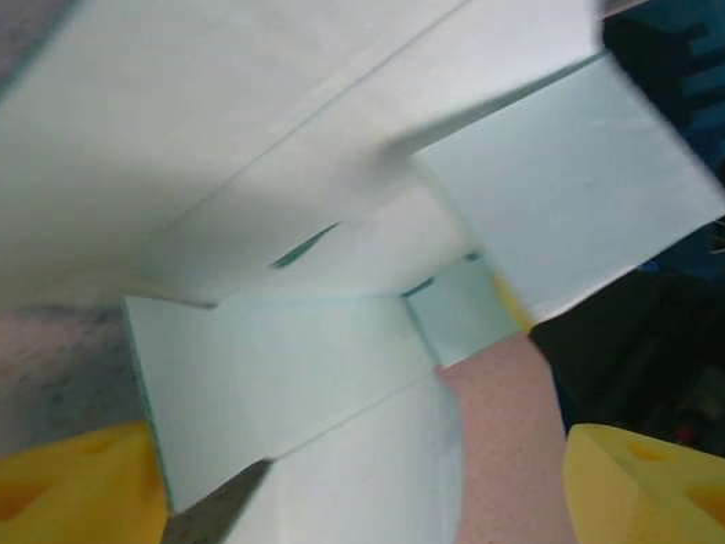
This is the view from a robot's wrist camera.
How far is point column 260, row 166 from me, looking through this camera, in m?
I'd say 0.081 m.
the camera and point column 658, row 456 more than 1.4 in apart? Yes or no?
Yes
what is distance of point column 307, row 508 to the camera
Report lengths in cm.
Estimated at 14.1 cm.
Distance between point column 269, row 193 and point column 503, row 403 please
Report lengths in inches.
It's about 16.2 in.
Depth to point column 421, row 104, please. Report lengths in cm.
Close to 8.5 cm.
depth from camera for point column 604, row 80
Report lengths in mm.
Around 98 mm.
